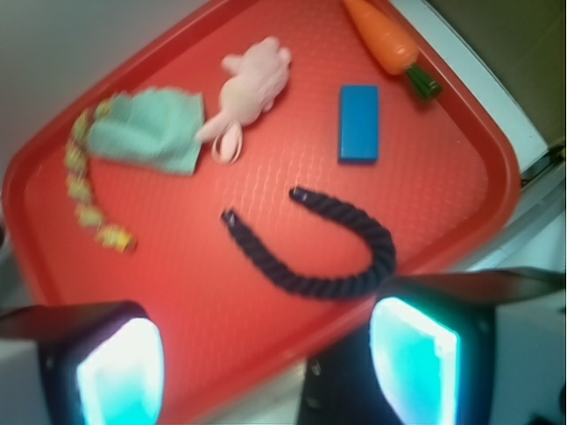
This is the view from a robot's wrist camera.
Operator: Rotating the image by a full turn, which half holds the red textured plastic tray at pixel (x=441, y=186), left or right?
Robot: right
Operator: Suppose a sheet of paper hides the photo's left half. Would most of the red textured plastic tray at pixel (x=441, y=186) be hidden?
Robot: no
